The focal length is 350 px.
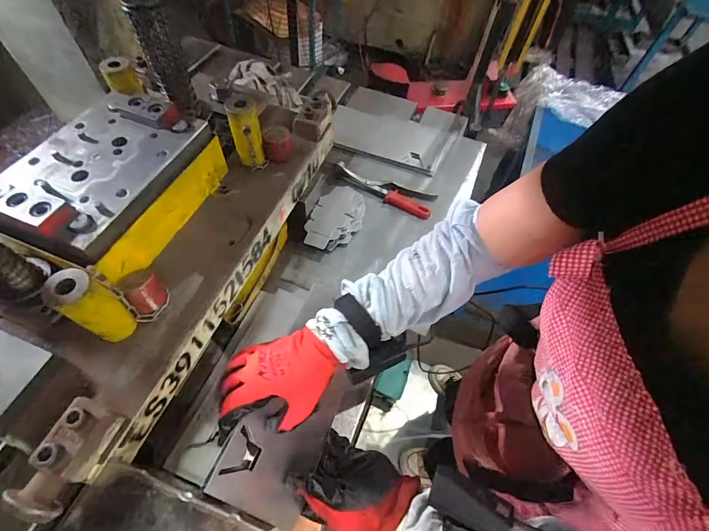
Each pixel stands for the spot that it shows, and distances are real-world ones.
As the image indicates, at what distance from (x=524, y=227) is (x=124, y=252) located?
42.0 centimetres

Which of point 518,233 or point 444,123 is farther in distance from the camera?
point 444,123

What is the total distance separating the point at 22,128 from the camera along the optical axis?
1.027m

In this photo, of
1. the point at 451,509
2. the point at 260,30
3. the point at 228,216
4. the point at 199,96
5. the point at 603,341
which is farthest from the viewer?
the point at 260,30

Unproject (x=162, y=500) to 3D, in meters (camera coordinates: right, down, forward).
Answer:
(-0.175, 0.214, 0.318)

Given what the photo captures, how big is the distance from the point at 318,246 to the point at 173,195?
0.767 feet

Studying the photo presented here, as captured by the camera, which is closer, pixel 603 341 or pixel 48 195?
pixel 603 341

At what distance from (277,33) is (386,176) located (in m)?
2.033

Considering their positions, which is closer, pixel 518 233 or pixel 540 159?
pixel 518 233

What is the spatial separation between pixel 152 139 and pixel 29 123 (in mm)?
967

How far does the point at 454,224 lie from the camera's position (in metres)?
0.373

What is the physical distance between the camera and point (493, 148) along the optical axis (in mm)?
1673

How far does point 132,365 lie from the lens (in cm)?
37.6

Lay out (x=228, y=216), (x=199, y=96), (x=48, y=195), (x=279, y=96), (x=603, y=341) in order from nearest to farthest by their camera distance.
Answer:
(x=603, y=341), (x=48, y=195), (x=228, y=216), (x=199, y=96), (x=279, y=96)

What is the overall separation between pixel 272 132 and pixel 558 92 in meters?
1.529

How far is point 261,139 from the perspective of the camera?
514 mm

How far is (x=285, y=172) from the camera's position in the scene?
0.537 metres

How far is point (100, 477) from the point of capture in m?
0.325

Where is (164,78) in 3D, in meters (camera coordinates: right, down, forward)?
(-0.250, -0.246, 0.460)

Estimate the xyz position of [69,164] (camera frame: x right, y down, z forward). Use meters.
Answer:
(-0.334, -0.119, 0.408)

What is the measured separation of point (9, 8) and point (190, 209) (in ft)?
2.380

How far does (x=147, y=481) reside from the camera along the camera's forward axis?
32.5cm

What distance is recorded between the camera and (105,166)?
411 millimetres
